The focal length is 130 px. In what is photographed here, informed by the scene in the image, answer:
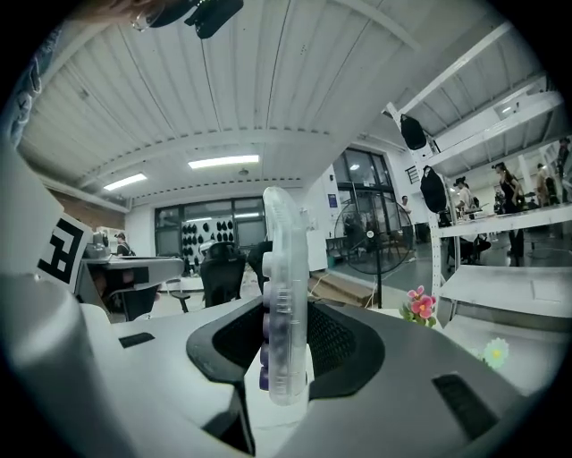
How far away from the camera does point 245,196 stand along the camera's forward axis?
3.74m

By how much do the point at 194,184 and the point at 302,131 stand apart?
117.48 inches

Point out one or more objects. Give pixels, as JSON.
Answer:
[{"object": "pink flowers", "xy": [418, 304]}, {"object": "calculator", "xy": [287, 295]}]

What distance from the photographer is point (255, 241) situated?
12.209ft

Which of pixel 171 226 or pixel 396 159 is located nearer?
pixel 171 226

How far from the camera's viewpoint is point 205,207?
3533 millimetres

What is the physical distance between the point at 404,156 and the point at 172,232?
10.62m

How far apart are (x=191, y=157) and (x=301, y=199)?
2.92m

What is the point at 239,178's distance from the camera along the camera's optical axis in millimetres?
3284

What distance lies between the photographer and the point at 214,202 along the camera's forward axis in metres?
3.61

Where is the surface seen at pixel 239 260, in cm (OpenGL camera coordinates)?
(-43.6, -28.3, -117.8)

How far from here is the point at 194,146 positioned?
1.59 meters

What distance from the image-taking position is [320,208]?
3.92 metres

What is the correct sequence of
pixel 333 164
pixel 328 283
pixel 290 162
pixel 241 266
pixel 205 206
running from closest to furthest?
pixel 241 266
pixel 328 283
pixel 290 162
pixel 205 206
pixel 333 164

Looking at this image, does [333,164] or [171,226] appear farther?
[333,164]

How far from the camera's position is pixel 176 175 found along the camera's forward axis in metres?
2.47

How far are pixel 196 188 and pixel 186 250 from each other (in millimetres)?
1771

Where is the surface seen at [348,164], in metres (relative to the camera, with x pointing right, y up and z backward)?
(2.470, 2.685, -4.895)
